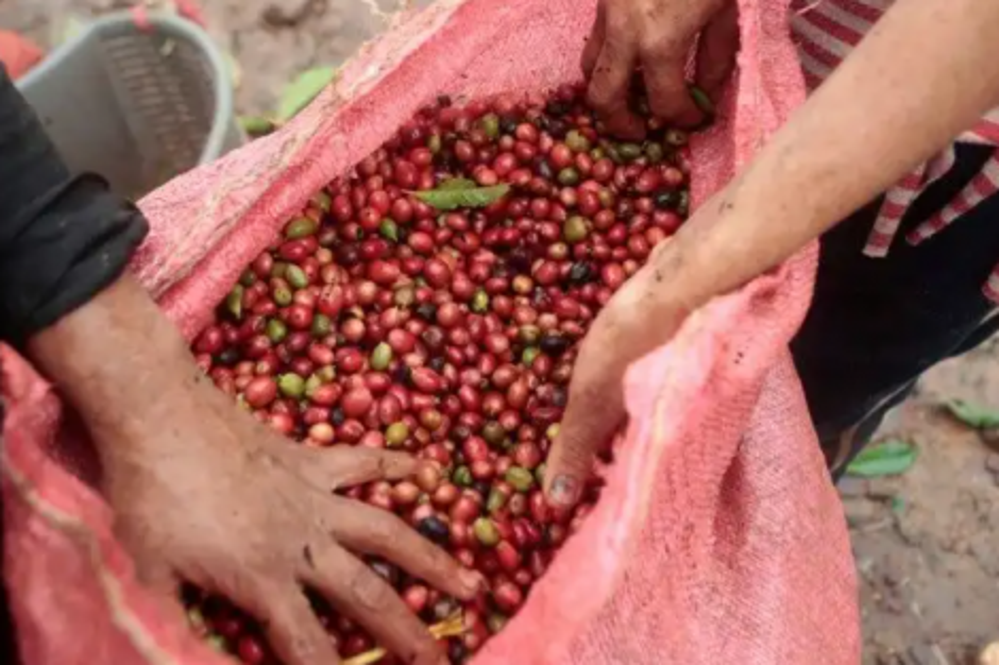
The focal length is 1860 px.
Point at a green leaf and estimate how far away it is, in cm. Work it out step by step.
Position in the image: (462, 196)
Edges: (415, 196), (509, 190)
Size in pixels = sqrt((509 - 415)^2 + (196 - 190)^2) = 94 px
True size: about 6.0 cm
Distance from the camera = focal length * true size / size in pixels = 1860 * 6.0 / 94 = 118.7 cm
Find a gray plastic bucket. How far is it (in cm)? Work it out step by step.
Position in the image: (137, 100)
Edges: (18, 86), (232, 109)
Size in pixels = sqrt((232 - 18)^2 + (109 - 86)^2) = 215 px
True size: about 18.4 cm
Distance from the camera = focal length * true size / size in pixels = 1860 * 18.4 / 215 = 159.2 cm
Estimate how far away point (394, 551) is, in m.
0.984
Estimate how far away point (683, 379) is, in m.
0.909
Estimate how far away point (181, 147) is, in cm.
166.9
